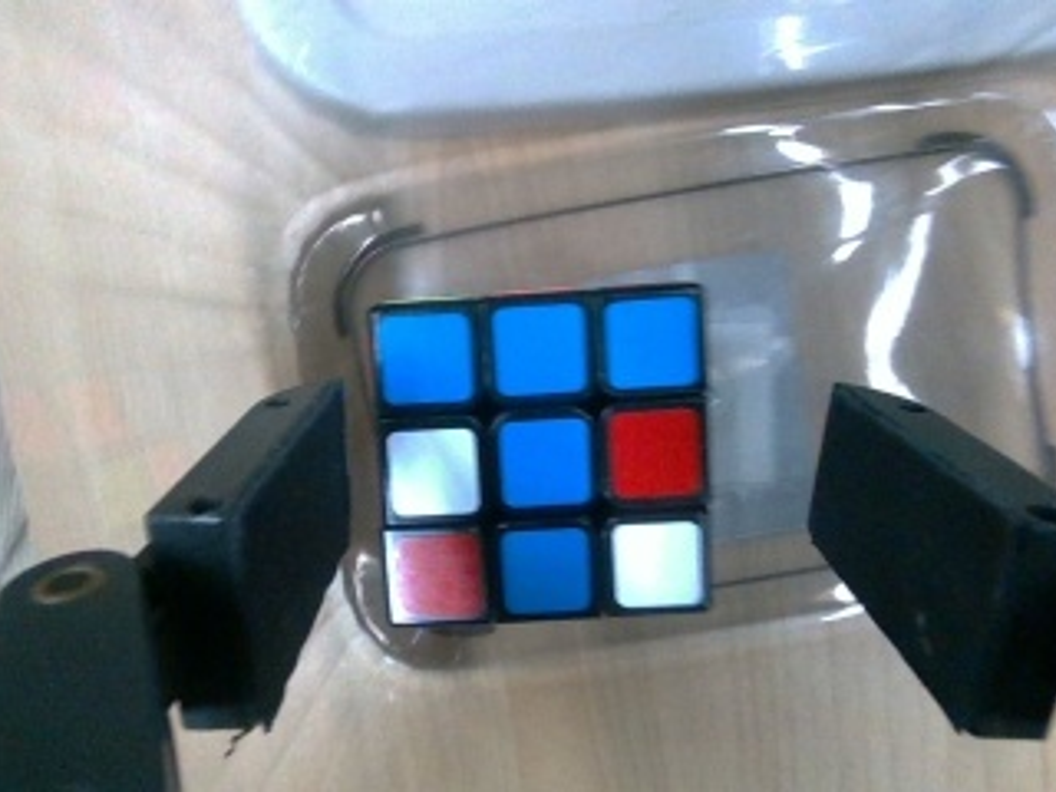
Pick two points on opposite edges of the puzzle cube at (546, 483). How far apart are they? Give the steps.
Physical span ≈ 5.6 cm
Edges: (535, 296), (554, 619)
Span in the image = √((554 - 535)² + (619 - 296)²) = 324 px
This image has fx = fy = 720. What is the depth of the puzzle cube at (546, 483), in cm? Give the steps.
Distance from the camera = focal length × physical span / span in the image = 720 × 5.6 / 324 = 12.4 cm
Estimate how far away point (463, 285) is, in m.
0.178
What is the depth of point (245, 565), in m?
0.073
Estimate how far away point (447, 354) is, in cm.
12.0
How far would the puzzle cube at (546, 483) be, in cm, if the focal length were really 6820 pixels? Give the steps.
Distance from the camera = focal length × physical span / span in the image = 6820 × 5.6 / 324 = 117.9 cm
